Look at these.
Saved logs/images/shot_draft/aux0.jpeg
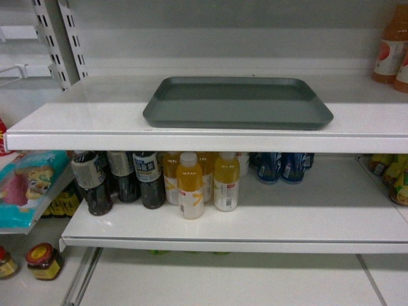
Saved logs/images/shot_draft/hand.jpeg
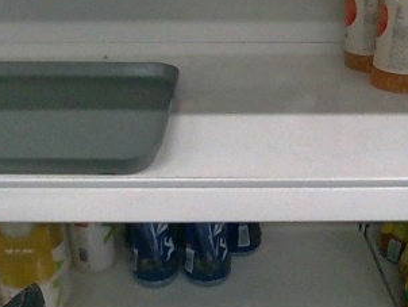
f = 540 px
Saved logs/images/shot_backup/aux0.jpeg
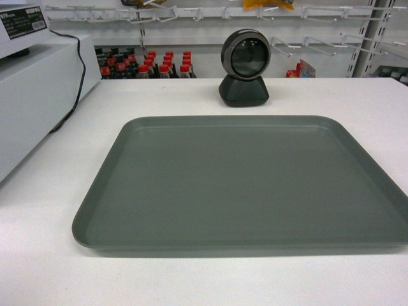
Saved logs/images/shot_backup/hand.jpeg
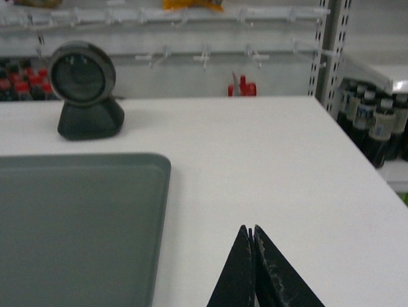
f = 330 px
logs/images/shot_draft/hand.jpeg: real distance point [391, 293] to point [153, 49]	47.5 centimetres
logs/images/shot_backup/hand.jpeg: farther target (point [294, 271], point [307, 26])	point [307, 26]
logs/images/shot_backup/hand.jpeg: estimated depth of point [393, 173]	95.6 centimetres
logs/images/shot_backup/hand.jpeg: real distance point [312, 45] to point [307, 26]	6.4 centimetres
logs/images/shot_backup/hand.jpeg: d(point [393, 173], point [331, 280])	82.5 centimetres
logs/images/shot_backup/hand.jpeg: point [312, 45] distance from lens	107.6 centimetres
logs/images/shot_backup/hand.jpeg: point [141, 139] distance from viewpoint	51.5 centimetres
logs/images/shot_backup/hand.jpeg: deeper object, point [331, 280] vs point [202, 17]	point [202, 17]
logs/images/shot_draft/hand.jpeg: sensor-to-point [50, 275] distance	63.1 centimetres
